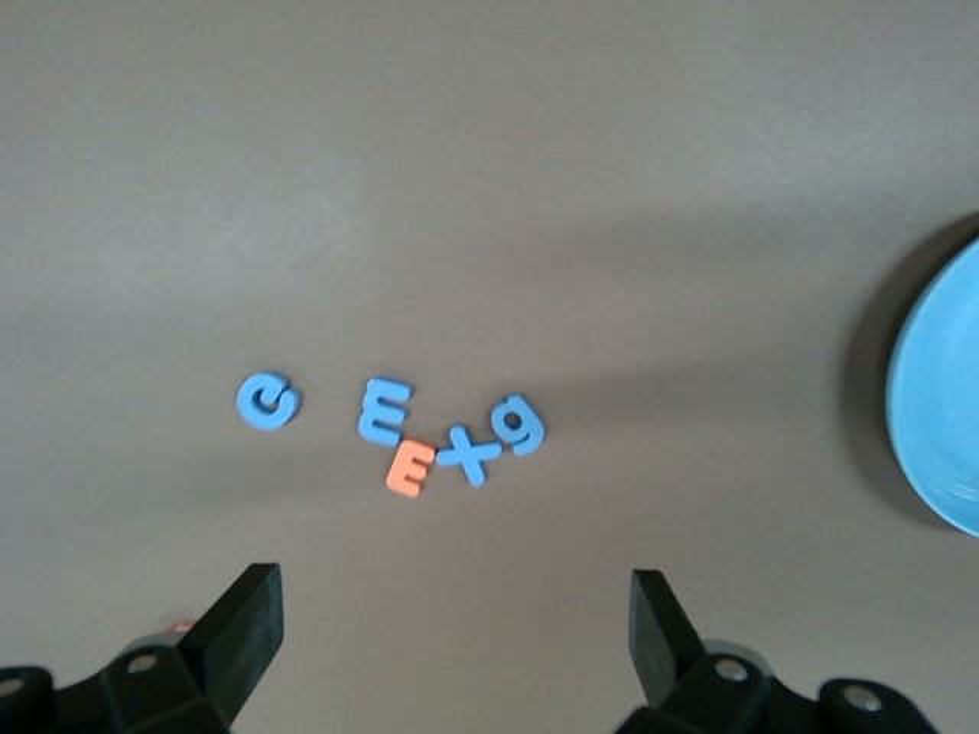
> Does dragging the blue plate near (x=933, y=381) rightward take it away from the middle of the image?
Yes
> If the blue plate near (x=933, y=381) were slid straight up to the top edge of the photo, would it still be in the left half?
No
